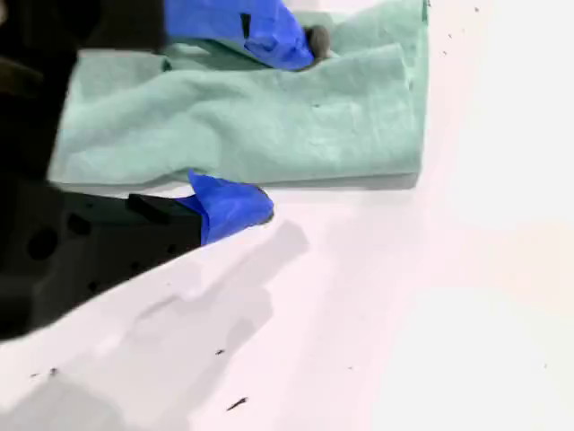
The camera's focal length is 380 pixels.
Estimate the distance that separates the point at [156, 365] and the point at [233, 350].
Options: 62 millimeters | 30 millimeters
30 millimeters
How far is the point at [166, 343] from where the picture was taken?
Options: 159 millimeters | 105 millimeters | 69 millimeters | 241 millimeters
159 millimeters
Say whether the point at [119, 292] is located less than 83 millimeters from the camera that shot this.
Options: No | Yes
No
